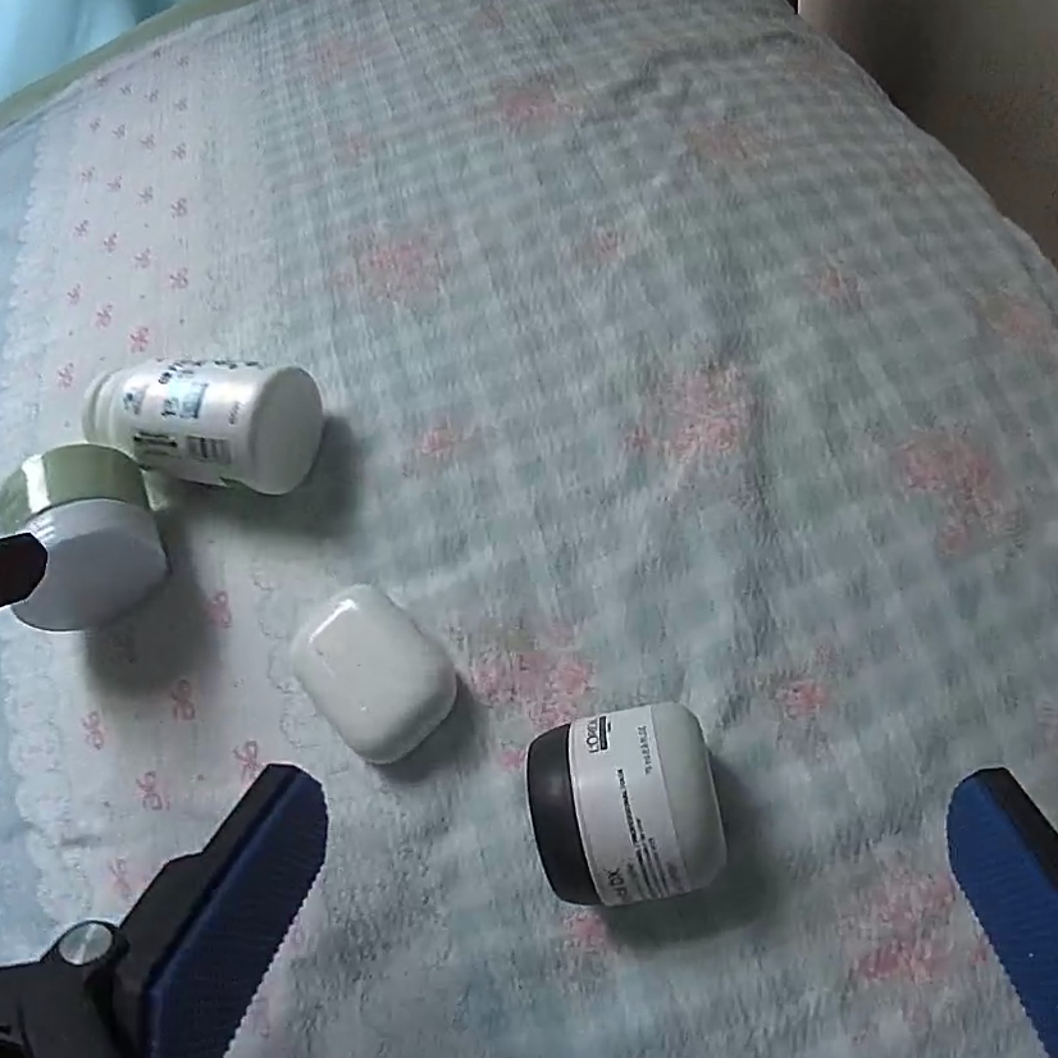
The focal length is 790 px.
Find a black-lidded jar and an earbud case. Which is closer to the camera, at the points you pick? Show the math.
Black-lidded jar: at (632, 805), depth: about 19.0 cm
Earbud case: at (375, 689), depth: about 23.8 cm
Compare the depths: 19.0 < 23.8
Closer to the camera: black-lidded jar
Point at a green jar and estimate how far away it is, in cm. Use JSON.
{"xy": [87, 516], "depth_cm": 22.8}
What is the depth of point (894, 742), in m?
0.236
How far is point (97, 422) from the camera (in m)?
0.264
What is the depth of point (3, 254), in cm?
35.2
